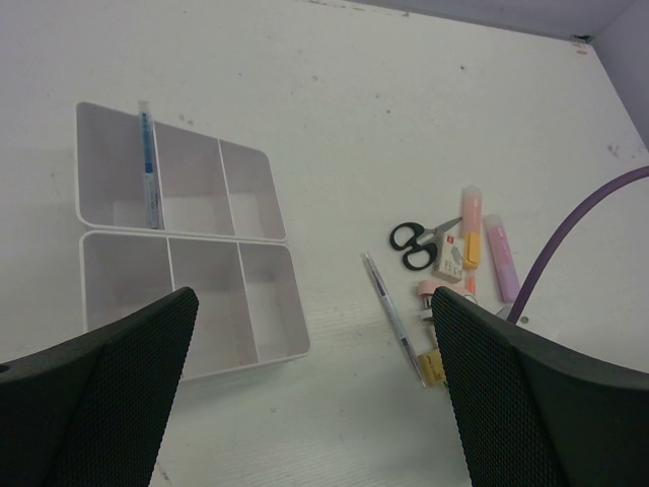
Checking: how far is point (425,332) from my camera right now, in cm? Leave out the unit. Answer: 43.1
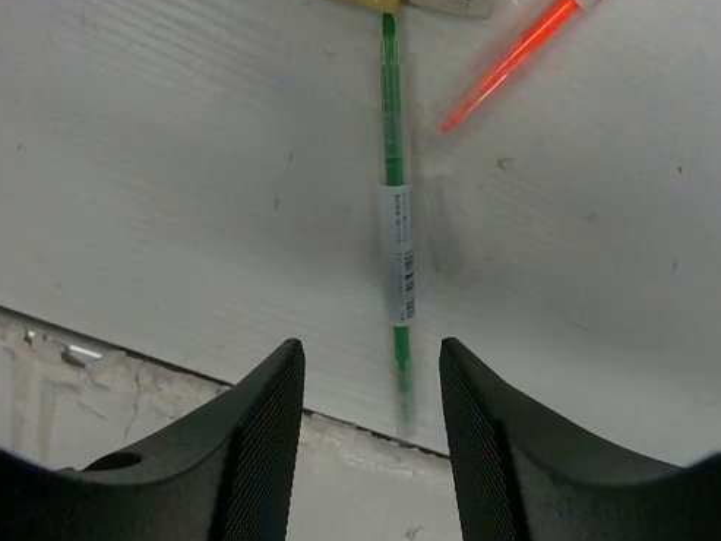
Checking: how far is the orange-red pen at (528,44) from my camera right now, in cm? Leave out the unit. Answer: 14.3
